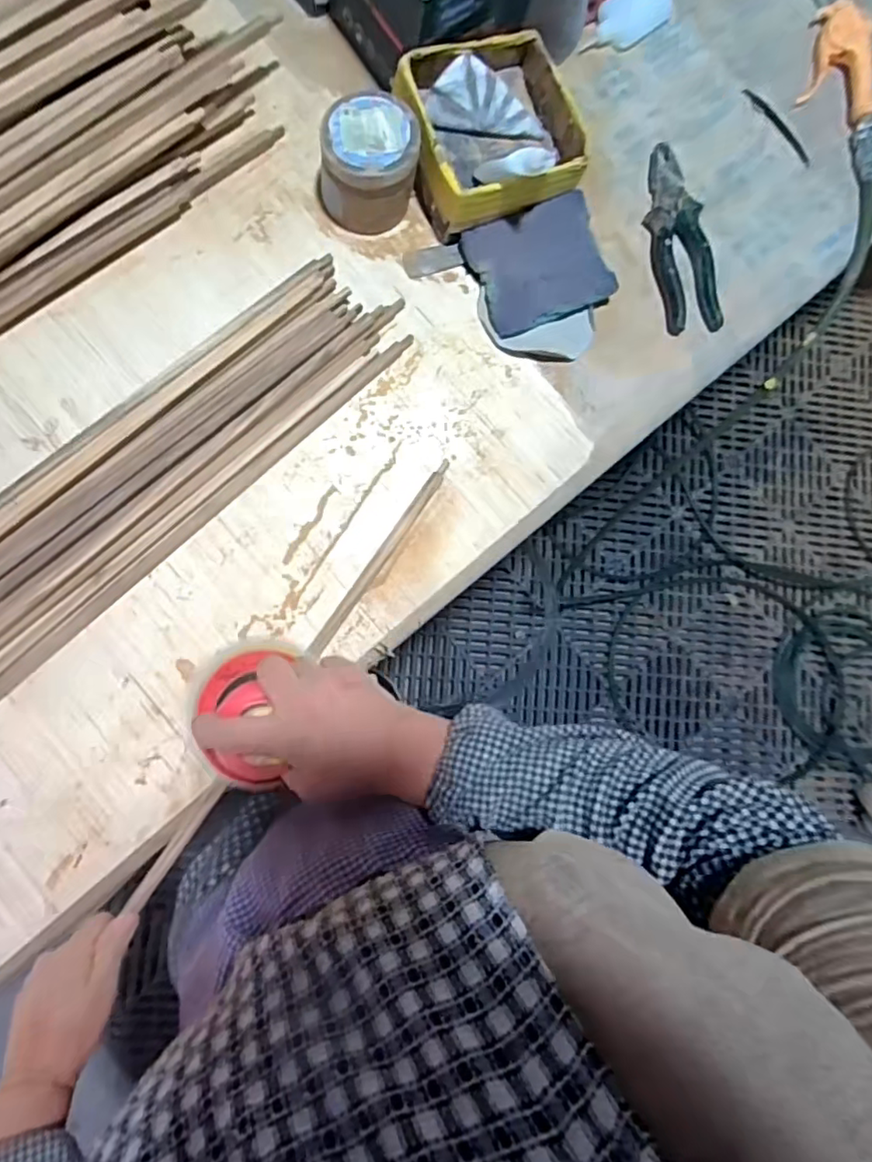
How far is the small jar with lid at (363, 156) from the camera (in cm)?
52.0
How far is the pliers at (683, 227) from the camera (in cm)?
58.1
